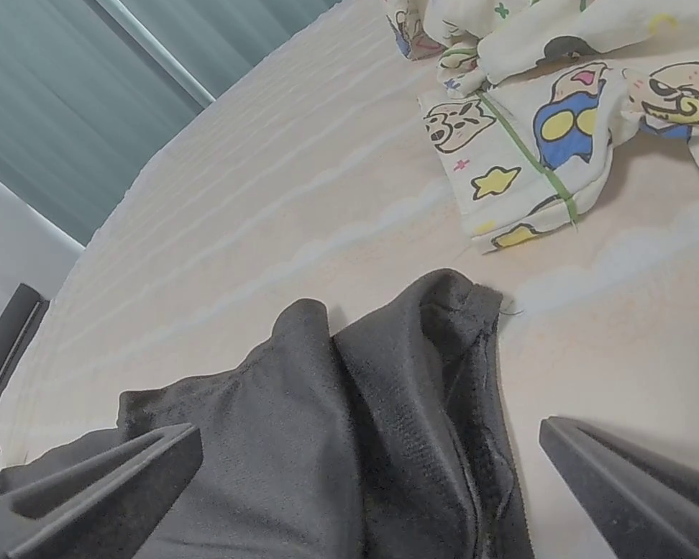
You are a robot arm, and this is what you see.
(1) Find the depth of the surface at <129, 528>. Give it in millimeters. Number only.
Solution: 61
(2) How far off is the surface at <101, 127> from whoever took this picture? Give it in millimeters. Number only.
Solution: 1555
(3) Distance from camera: which is greater, the surface at <272, 8> or the surface at <376, 477>?
Solution: surface at <272, 8>
(4) Estimate the distance from the camera to the surface at <201, 22>. Give it in millimeters. Number only.
Solution: 1208
